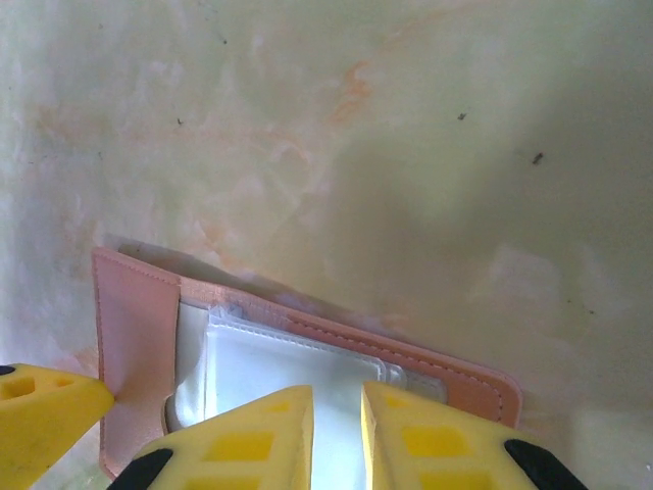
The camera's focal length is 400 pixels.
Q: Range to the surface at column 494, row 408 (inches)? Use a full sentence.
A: The camera sees the surface at column 494, row 408 at a depth of 3.3 in.
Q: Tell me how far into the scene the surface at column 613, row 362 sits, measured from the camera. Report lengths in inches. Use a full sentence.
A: From where the picture was taken, the surface at column 613, row 362 is about 2.8 in away.
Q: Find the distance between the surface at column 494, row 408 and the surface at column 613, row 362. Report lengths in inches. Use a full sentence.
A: distance from the surface at column 494, row 408 to the surface at column 613, row 362 is roughly 1.0 in
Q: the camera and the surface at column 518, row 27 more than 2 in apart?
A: yes
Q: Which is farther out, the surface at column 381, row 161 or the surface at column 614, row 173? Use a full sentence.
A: Between the surface at column 381, row 161 and the surface at column 614, row 173, the more distant from the lens is the surface at column 381, row 161.
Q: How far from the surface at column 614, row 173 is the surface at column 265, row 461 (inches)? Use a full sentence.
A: The distance from the surface at column 265, row 461 to the surface at column 614, row 173 is 3.0 in.
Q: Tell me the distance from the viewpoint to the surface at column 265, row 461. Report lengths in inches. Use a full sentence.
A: Relative to the camera, the surface at column 265, row 461 sits at a depth of 2.4 in.
